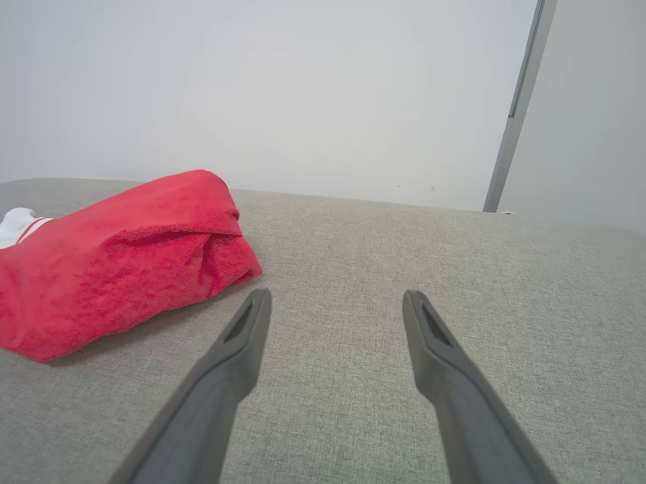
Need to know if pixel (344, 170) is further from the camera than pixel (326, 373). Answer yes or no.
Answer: Yes
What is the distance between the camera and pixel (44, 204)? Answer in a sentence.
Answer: The image puts pixel (44, 204) at a depth of 0.457 metres.
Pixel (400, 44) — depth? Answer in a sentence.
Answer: Looking through the camera, pixel (400, 44) is about 0.505 metres away.
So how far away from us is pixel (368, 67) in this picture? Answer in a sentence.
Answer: The depth of pixel (368, 67) is 0.531 metres.
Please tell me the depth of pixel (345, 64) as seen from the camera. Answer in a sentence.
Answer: Pixel (345, 64) lies at roughly 0.536 metres from the camera.
